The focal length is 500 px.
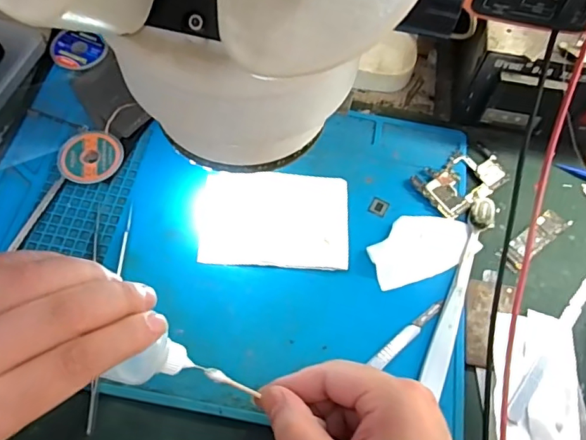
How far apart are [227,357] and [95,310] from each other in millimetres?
123

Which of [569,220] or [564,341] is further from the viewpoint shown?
[569,220]

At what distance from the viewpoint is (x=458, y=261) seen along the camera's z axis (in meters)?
0.356

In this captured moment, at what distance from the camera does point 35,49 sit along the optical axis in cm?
41.2

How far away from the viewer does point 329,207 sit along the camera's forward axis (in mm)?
370

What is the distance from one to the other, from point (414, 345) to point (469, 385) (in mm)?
41

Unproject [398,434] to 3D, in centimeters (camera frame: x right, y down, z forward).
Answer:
(4.8, 9.8, 22.8)

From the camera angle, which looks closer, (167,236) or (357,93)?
(167,236)

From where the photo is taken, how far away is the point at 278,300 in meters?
0.343

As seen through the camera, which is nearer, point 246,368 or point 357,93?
point 246,368

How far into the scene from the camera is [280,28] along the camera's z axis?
4.66 inches

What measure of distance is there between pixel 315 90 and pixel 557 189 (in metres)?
0.290

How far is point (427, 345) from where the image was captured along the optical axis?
0.328 m

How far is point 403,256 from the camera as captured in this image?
0.353 m

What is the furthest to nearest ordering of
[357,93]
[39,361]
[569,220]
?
1. [357,93]
2. [569,220]
3. [39,361]

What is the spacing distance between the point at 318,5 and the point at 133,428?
0.273 metres

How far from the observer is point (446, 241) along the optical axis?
1.177ft

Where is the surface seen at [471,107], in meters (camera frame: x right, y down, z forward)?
(0.139, -0.088, 0.389)

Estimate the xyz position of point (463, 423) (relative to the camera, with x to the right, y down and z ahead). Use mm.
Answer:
(106, 126, 309)

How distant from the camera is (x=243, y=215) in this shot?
1.192 feet

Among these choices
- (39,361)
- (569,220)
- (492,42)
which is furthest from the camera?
(569,220)

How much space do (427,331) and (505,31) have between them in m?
0.217

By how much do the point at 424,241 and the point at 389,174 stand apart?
0.214 feet
